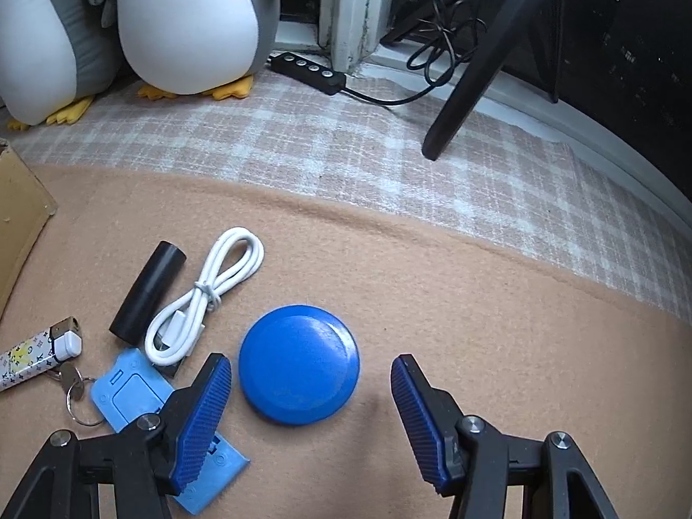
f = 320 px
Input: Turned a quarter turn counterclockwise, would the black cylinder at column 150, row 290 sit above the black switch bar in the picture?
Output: No
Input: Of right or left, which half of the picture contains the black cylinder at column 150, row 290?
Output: Left
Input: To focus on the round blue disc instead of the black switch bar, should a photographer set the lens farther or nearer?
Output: Nearer
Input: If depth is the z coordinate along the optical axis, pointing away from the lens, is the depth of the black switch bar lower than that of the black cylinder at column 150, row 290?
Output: No
